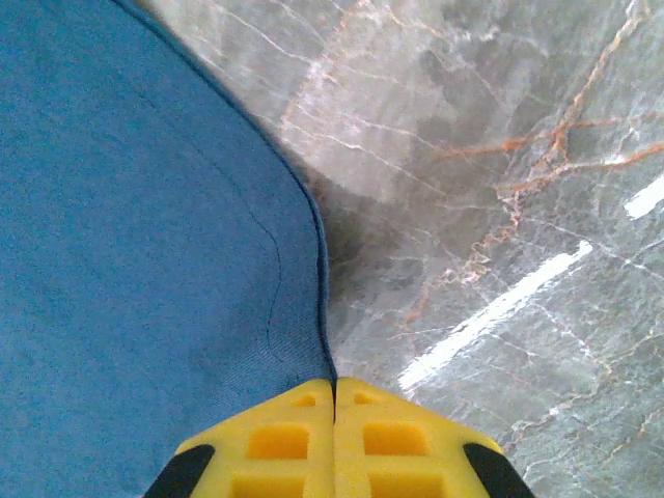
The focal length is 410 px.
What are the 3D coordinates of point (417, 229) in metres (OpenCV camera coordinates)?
(0.023, -0.005, 0.116)

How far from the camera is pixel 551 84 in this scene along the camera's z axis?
0.297 ft

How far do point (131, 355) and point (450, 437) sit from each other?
0.533ft

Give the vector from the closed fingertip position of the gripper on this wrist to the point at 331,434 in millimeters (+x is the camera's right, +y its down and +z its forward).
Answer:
(-1, -4, -27)

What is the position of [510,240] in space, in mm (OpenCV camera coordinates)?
(47, -1, 109)

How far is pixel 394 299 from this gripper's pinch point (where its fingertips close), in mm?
44

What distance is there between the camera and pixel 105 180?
0.146 m

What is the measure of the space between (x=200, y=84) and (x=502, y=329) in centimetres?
11.6

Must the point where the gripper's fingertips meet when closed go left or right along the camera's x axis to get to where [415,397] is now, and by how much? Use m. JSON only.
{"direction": "right", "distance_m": 0.028}

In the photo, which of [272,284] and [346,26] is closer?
[346,26]

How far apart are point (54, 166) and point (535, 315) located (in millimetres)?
173

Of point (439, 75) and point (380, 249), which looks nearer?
point (439, 75)

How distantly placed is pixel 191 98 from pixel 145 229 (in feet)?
0.179

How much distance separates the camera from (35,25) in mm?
127

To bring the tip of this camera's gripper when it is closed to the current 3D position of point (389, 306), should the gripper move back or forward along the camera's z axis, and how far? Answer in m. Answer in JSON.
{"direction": "forward", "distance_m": 0.038}

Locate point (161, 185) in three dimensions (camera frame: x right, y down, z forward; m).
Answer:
(-0.060, -0.021, 0.138)

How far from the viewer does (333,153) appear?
0.115 metres

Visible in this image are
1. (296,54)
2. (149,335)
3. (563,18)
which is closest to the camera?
(563,18)

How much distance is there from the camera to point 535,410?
0.422 ft

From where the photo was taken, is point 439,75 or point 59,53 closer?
point 439,75

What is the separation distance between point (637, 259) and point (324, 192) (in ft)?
0.275

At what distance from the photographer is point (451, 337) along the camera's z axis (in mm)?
128

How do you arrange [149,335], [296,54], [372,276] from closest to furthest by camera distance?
[296,54] < [372,276] < [149,335]

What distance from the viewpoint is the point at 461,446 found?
6.2 cm

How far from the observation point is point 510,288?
114 millimetres

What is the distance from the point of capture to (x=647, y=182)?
92 millimetres

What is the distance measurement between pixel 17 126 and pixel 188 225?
2.92 inches
